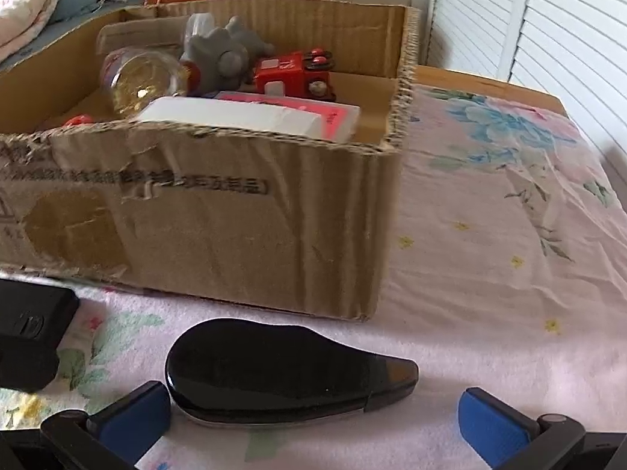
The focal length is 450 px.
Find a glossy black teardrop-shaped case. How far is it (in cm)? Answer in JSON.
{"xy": [283, 369], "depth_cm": 14.2}
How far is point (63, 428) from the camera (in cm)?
7.8
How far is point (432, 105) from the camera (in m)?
0.31
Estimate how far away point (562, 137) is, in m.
0.29
